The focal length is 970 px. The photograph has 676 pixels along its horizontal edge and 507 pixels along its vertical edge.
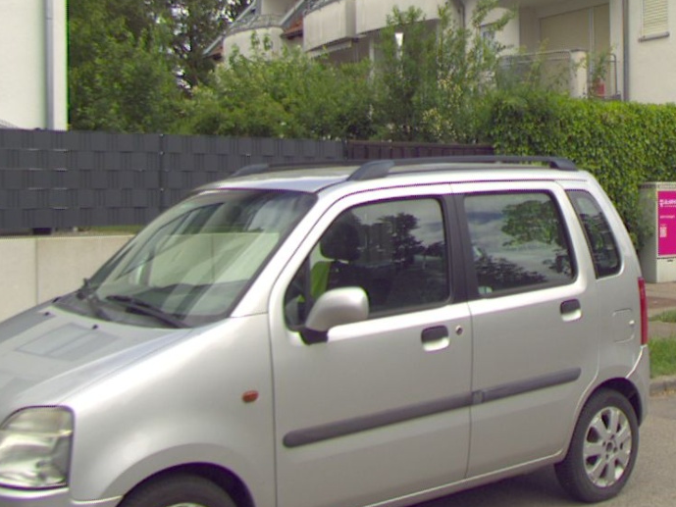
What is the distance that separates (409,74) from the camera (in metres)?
15.9

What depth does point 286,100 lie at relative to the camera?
19.9 m

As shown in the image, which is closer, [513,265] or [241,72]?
[513,265]

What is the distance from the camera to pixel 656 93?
18585mm

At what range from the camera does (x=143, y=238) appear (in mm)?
4567

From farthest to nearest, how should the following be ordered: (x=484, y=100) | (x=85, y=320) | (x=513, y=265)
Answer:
(x=484, y=100) > (x=513, y=265) > (x=85, y=320)

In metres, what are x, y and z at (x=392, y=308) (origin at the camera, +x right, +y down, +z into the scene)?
(0.28, 0.26, 4.80)

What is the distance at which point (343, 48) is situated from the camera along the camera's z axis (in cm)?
2812

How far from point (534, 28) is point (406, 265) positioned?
1828 cm

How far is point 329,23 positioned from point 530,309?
22.9m

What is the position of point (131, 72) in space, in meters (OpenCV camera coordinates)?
(-5.30, -4.58, 25.91)

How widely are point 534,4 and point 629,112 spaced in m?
7.44

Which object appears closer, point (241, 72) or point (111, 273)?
point (111, 273)

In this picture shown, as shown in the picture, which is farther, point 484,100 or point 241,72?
point 241,72

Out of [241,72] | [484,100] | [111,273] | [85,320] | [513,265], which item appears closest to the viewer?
[85,320]

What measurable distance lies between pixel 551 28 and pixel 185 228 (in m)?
18.6

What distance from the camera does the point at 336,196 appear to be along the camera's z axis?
3921mm

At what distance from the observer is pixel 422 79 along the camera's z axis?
15.8 m

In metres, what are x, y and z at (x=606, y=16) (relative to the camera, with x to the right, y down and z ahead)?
(5.81, -4.92, 20.23)

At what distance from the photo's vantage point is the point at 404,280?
4.77 m

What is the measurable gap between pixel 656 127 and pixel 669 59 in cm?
313

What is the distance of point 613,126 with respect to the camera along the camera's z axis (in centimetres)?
1477

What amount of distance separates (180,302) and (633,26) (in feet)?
55.9
